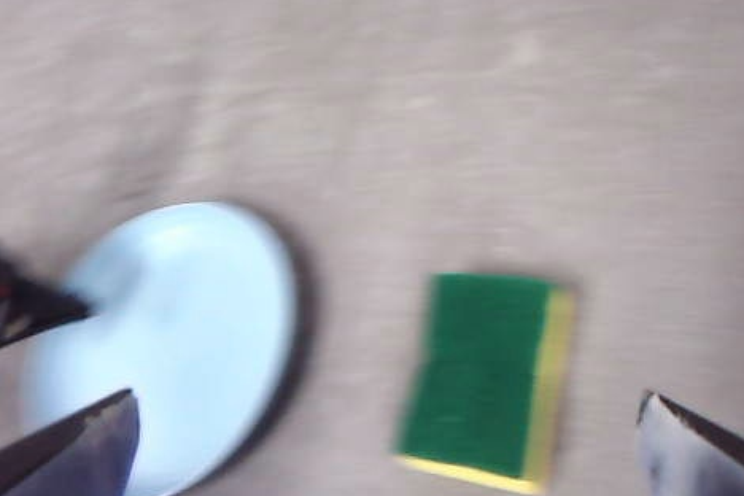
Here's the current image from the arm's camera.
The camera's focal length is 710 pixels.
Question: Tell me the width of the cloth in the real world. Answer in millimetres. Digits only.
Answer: 74

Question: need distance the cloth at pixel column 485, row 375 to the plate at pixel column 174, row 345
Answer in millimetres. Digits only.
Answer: 225

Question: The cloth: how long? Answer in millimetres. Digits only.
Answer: 106

